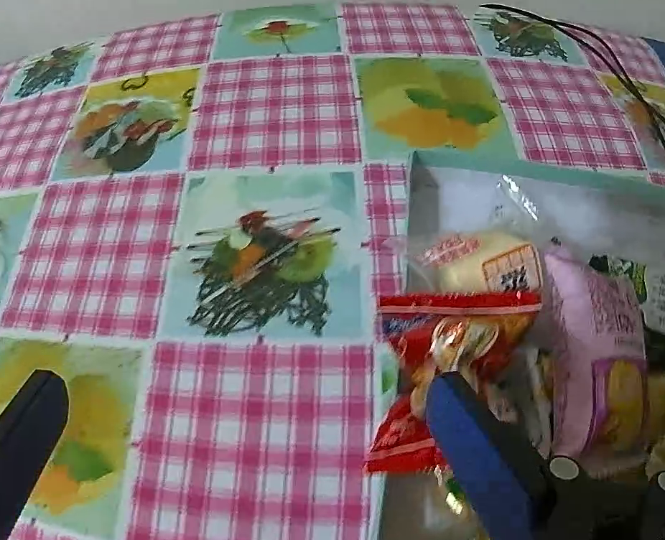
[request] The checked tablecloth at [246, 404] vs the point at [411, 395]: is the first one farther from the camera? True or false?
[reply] true
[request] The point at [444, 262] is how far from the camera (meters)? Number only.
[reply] 0.201
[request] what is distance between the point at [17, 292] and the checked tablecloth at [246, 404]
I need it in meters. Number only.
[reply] 0.181
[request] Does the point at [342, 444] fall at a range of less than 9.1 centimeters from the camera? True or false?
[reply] false
